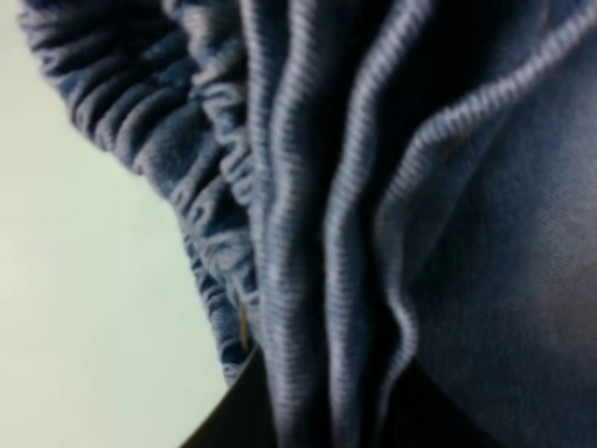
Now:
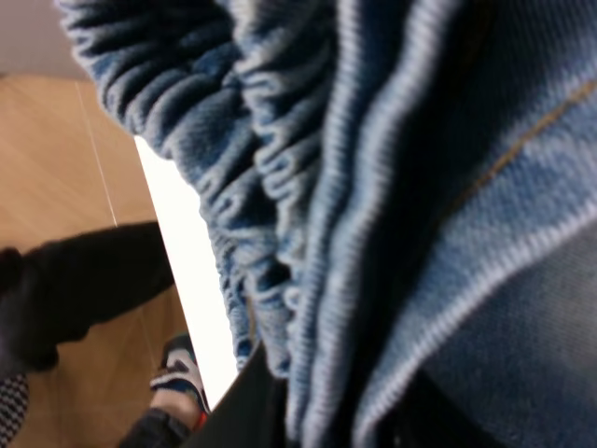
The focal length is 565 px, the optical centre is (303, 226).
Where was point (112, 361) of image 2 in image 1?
out of view
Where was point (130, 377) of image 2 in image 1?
out of view
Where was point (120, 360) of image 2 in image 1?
out of view
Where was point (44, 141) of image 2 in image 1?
out of view
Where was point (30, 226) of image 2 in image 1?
out of view
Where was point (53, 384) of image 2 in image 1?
out of view
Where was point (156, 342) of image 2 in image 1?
out of view
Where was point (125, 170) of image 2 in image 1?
out of view
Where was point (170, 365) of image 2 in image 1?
out of view
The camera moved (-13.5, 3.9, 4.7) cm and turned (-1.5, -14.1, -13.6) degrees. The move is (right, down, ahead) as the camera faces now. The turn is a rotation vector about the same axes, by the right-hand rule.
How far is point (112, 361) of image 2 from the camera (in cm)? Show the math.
Match in image 1: out of view, so can't triangulate
Depth by eye ≈ 103.1 cm
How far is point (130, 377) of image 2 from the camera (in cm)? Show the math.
Match in image 1: out of view, so can't triangulate
Depth by eye ≈ 102.1 cm
